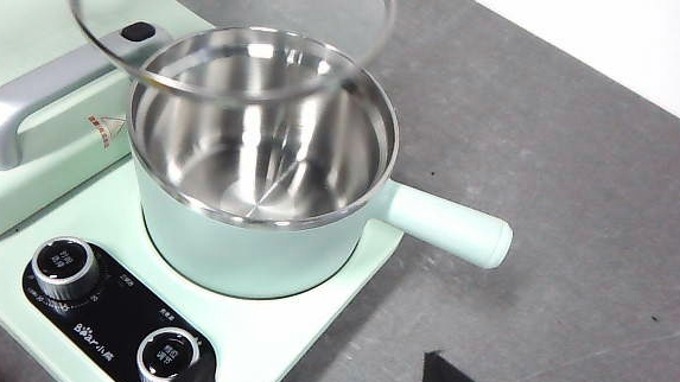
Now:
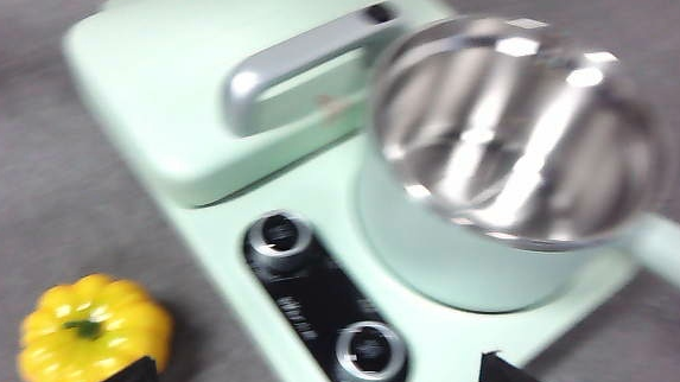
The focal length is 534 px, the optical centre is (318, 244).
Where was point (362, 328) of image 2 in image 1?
[155, 336]
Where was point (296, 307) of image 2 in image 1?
[88, 333]
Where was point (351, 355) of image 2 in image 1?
[151, 365]
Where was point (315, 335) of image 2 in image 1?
[111, 355]
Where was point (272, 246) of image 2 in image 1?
[55, 275]
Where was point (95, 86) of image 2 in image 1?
out of view
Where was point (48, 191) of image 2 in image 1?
out of view
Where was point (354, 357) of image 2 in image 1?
[154, 366]
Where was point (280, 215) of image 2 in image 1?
[60, 242]
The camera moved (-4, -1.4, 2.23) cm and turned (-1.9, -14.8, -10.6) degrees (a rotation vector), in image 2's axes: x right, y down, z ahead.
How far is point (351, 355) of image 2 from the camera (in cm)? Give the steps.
Match in image 1: (151, 365)
Lens distortion: small
With the camera's turn undone = (151, 365) rotated by (1.9, 14.8, 10.6) degrees = (277, 323)
Shift in x = 277 - 351 = -74 px
Pixels from centre = 277 - 318 = -41 px
Depth = (focal length · move right - pixels from centre · move ahead) / shift = (534 · (-4) - (-41) · 2.23) / (-74) = (-2136 - (-91.43)) / (-74) = -2044.57 / (-74) = 27.6 cm
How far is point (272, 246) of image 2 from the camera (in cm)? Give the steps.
Match in image 1: (55, 275)
Lens distortion: small
With the camera's turn undone = (55, 275) rotated by (1.9, 14.8, 10.6) degrees = (210, 223)
Shift in x = 210 - 272 = -62 px
Pixels from centre = 210 - 318 = -108 px
Depth = (focal length · move right - pixels from centre · move ahead) / shift = (534 · (-4) - (-108) · 2.23) / (-62) = (-2136 - (-240.84)) / (-62) = -1895.16 / (-62) = 30.6 cm
